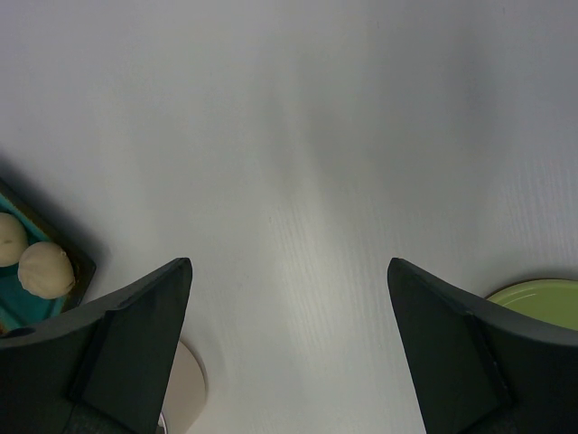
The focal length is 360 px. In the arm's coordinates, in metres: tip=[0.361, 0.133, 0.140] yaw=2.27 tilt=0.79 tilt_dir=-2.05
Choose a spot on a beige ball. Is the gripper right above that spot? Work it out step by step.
Beige ball: at (45, 267)
Where the gripper would land: (351, 221)
Error right in the image ≈ -0.285 m
Error up in the image ≈ -0.052 m
Image right, in the arm's axes = (cos(yaw), sin(yaw)) = (cos(2.27), sin(2.27)) = (-0.644, 0.765)
Image up, in the arm's axes = (-sin(yaw), cos(yaw)) = (-0.765, -0.644)
Move = error right · image right + error up · image up = -0.285 · (-0.644, 0.765) + (-0.052) · (-0.765, -0.644) = (0.223, -0.185) m
Target = tip + move = (0.361, 0.133) + (0.223, -0.185) = (0.584, -0.052) m
Distance to move = √(0.223² + (-0.185)²) = 0.290 m
Lined up (within 0.02 m)? 0.290 ≥ 0.02, so no
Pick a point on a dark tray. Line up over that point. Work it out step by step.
Dark tray: at (23, 309)
Where the gripper would land: (351, 221)
Error right in the image ≈ -0.385 m
Error up in the image ≈ -0.123 m
Image right, in the arm's axes = (cos(yaw), sin(yaw)) = (cos(2.27), sin(2.27)) = (-0.644, 0.765)
Image up, in the arm's axes = (-sin(yaw), cos(yaw)) = (-0.765, -0.644)
Move = error right · image right + error up · image up = -0.385 · (-0.644, 0.765) + (-0.123) · (-0.765, -0.644) = (0.342, -0.215) m
Target = tip + move = (0.361, 0.133) + (0.342, -0.215) = (0.703, -0.082) m
Distance to move = √(0.342² + (-0.215)²) = 0.404 m
Lined up before the move (within 0.02 m)? 0.404 ≥ 0.02, so no
